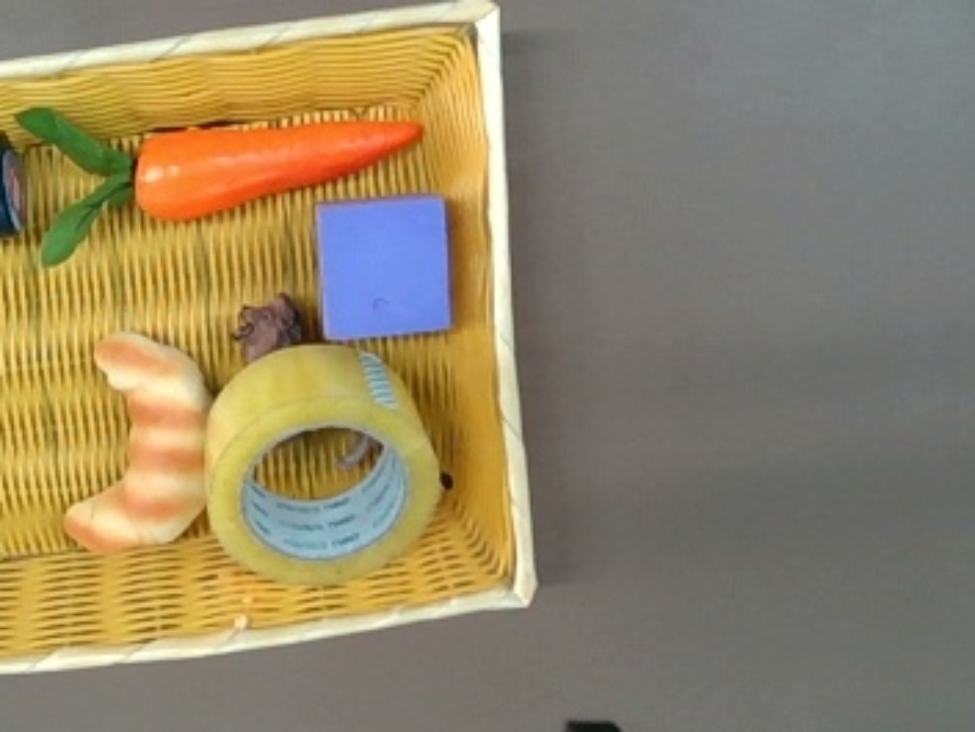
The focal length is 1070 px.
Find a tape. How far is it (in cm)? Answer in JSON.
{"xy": [261, 446], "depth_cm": 49.0}
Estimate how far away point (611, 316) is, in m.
0.563
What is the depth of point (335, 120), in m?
0.530
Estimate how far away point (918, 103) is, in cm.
54.4
